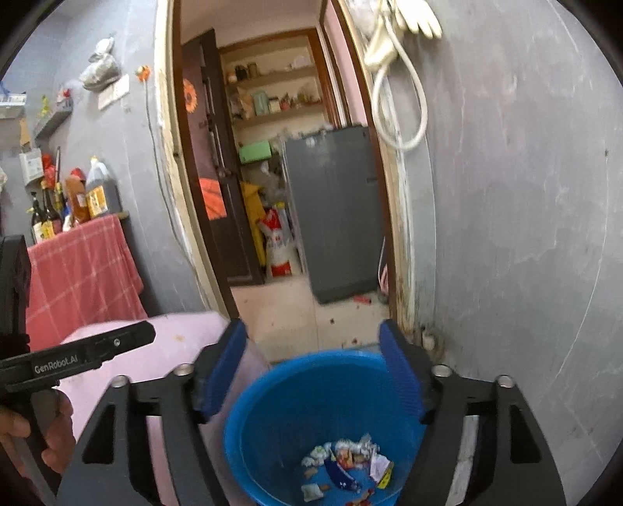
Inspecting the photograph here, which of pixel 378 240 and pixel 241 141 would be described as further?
pixel 241 141

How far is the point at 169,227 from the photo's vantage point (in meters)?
0.72

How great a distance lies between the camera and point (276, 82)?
1.65m

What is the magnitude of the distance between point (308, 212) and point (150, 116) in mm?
793

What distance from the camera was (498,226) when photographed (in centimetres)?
42.0

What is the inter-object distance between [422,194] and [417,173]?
7.2cm

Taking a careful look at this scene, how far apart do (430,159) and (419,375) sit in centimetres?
77.7

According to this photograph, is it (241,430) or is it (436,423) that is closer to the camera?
(436,423)

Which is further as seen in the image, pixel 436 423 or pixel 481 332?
pixel 481 332

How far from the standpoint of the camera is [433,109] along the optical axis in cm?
53.2

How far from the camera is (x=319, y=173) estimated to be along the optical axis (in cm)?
103.5

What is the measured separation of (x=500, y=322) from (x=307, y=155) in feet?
3.18

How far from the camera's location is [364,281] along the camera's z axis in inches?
48.89

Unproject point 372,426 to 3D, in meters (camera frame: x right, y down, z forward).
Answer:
(0.122, 0.322, 0.368)

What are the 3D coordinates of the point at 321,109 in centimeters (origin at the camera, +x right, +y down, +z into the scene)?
(10.5, -127.5, 174.2)

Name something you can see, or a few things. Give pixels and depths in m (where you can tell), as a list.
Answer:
- blue bucket [272,393]: 0.317 m
- wrappers [345,465]

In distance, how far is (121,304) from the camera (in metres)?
0.58

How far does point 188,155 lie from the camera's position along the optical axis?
726 mm
